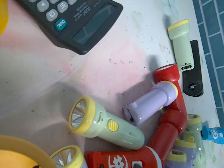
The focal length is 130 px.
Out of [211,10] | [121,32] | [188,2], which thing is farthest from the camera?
[211,10]

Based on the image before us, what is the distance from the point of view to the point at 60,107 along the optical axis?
0.15 metres

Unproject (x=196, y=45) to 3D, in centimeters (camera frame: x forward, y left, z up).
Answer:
(42.6, -23.2, 9.8)

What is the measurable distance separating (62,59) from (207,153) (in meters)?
0.53

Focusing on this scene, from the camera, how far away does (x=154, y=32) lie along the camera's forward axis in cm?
36.0

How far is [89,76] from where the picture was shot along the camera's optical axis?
0.650ft

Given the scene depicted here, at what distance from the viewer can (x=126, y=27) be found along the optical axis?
285 millimetres

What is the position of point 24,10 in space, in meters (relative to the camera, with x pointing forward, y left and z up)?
(0.148, 0.112, 0.088)

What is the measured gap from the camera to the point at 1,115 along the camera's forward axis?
109 millimetres

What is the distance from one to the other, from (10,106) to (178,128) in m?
0.30

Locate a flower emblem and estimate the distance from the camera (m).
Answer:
[116,166], 0.166 m

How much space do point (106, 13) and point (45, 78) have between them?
12.4 cm

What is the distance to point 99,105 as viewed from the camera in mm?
153

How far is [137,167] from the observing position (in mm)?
88

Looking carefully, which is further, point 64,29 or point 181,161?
point 181,161

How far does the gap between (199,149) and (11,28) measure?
0.43m

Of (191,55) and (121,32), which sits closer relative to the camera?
(121,32)

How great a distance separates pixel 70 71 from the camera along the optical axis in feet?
0.58
